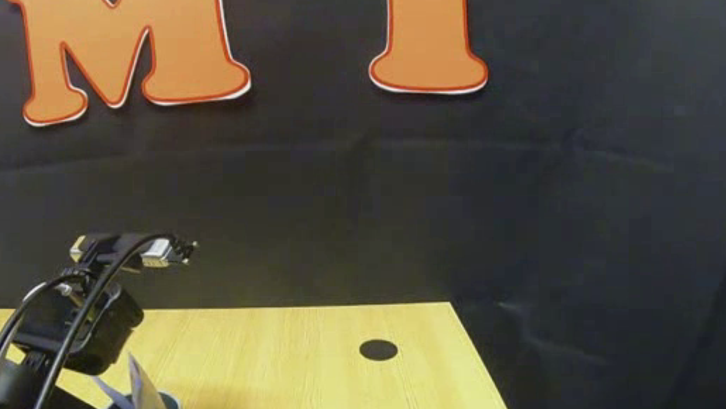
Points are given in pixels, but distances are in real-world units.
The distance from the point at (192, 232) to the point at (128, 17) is 41.1 cm.
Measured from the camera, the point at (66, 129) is 61.1 cm away.
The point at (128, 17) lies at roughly 55.9 cm from the camera.
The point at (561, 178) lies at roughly 68.5 cm from the camera.
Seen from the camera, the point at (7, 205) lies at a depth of 64.3 cm.
